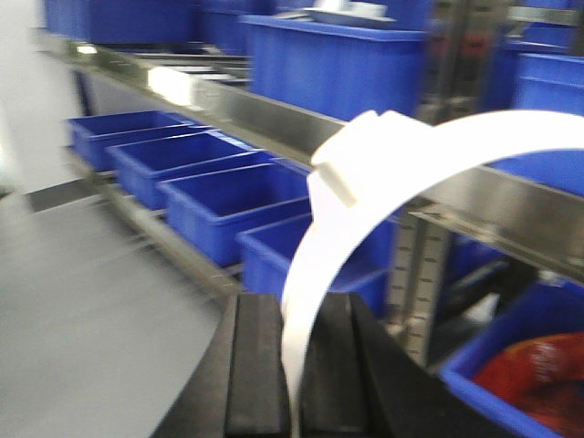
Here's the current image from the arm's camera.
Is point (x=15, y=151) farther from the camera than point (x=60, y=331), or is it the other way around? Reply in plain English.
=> It's point (x=15, y=151).
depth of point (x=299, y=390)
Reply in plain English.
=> Depth: 0.09 meters.
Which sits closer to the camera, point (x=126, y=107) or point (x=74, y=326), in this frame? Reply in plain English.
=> Point (x=74, y=326), by the look of it.
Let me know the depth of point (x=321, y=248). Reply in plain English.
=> That's 0.10 meters.
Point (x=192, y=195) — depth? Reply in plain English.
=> Roughly 1.52 meters.
